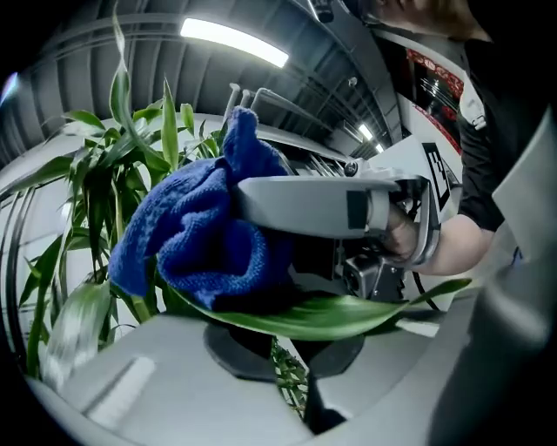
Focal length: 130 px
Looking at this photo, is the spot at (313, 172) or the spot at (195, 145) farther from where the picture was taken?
the spot at (313, 172)
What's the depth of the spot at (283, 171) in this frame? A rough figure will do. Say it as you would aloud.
ten centimetres
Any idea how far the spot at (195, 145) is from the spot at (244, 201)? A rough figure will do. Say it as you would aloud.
twenty-six centimetres
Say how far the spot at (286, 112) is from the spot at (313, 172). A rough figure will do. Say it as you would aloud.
one hundred twenty-five centimetres
